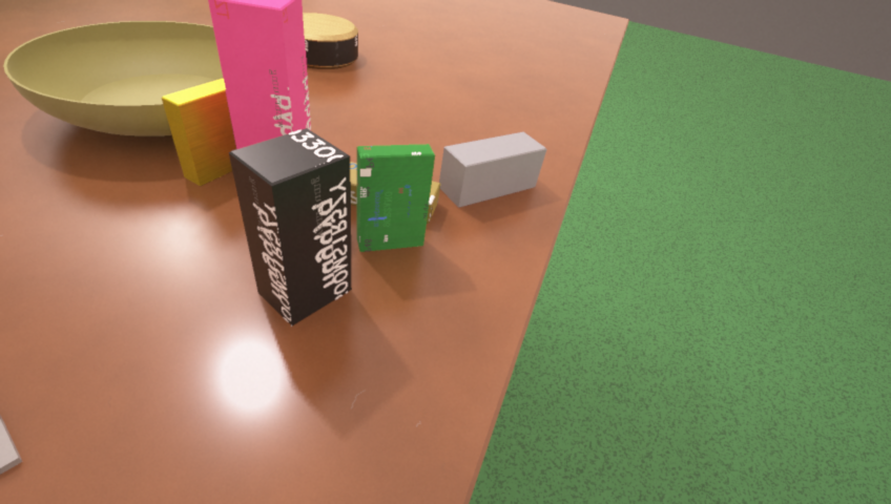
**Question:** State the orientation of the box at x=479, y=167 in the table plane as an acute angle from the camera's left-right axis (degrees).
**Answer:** Approximately 32 degrees.

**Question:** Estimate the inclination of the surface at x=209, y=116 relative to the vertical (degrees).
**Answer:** Approximately 0 degrees.

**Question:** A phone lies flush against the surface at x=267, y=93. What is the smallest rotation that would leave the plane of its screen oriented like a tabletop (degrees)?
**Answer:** Approximately 90 degrees.

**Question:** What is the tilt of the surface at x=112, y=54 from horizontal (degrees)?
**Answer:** Approximately 48 degrees.

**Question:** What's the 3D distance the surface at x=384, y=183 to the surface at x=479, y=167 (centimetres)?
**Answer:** Approximately 8.8 cm.

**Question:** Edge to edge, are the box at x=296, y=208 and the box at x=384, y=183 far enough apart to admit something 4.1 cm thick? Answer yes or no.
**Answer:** No.

